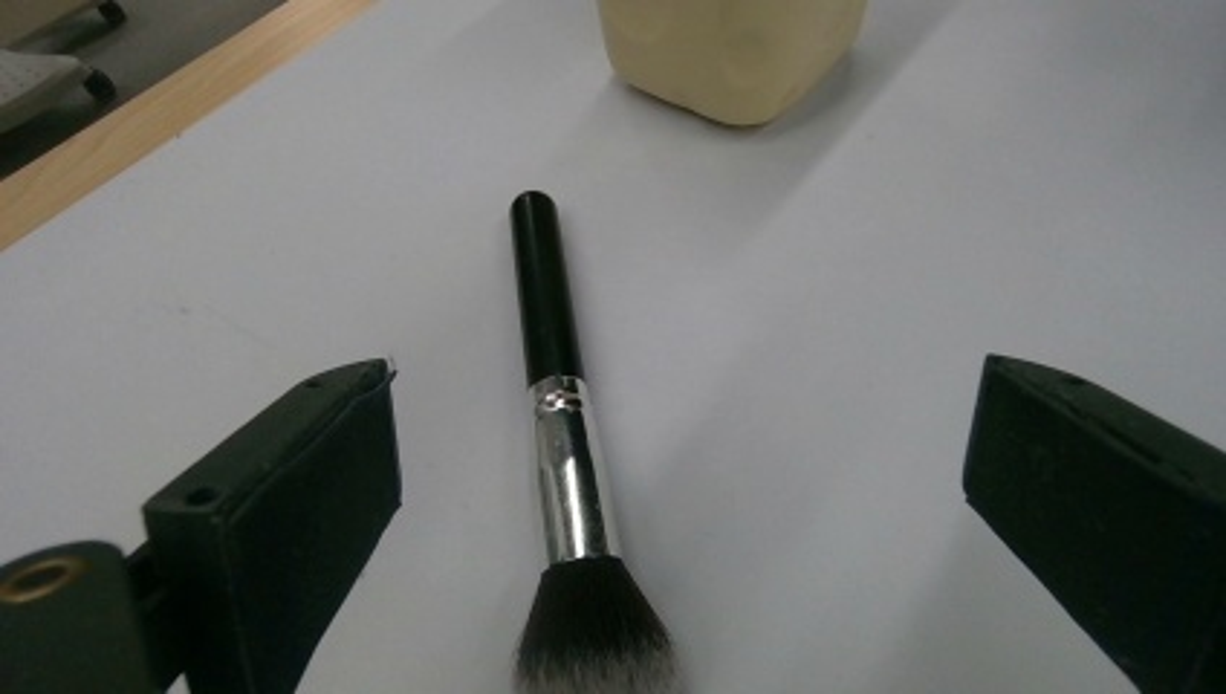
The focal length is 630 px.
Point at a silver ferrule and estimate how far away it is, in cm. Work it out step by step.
Position in the image: (579, 530)
Endpoints: (538, 472), (601, 462)
Span in the image = √((601 − 538)² + (472 − 462)²) = 64 px
Real span ≈ 1.6 cm
Depth = focal length × real span / span in the image = 630 × 1.6 / 64 = 15.8 cm
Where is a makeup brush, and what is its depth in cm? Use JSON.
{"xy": [594, 643], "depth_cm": 12.8}
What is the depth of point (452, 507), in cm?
17.4
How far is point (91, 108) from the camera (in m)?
1.396
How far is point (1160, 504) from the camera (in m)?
0.065
